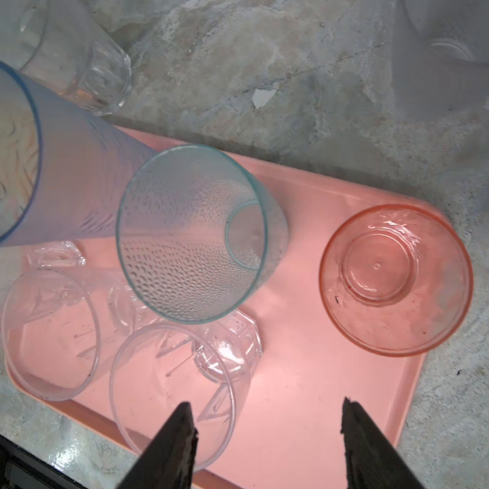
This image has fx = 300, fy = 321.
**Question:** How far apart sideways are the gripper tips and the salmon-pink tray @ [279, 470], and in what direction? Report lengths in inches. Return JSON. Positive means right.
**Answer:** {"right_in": 0.5}

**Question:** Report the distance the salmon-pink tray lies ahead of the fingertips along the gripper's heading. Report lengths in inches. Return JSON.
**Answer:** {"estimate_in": 3.4}

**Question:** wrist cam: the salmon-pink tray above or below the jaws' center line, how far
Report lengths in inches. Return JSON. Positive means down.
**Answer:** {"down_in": 7.2}

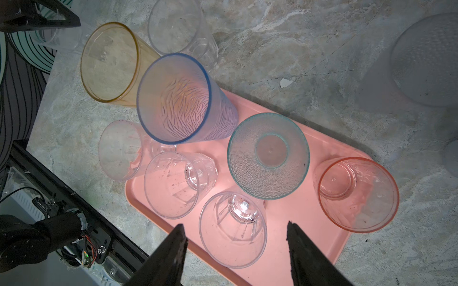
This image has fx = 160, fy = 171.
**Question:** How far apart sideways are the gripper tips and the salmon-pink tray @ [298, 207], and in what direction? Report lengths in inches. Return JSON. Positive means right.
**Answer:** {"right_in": 4.0}

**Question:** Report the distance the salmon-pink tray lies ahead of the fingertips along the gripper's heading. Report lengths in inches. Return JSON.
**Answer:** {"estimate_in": 4.9}

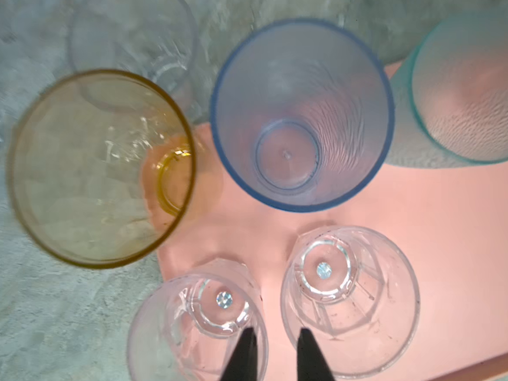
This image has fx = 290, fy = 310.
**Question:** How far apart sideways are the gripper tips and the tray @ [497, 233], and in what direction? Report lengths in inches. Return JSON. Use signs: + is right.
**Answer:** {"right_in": 8.0}

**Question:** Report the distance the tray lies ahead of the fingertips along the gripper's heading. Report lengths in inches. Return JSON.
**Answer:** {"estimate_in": 6.0}

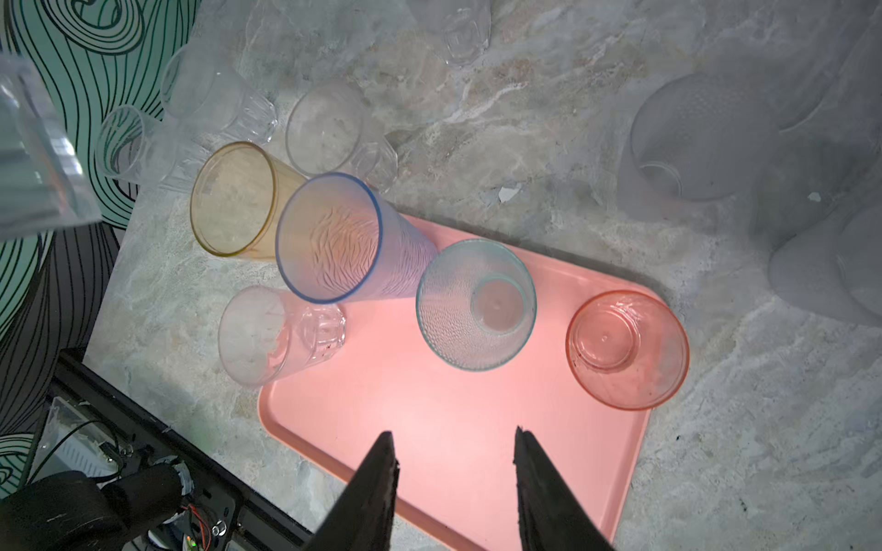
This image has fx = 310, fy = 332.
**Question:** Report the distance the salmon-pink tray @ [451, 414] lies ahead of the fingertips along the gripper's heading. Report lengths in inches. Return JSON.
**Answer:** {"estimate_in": 6.1}

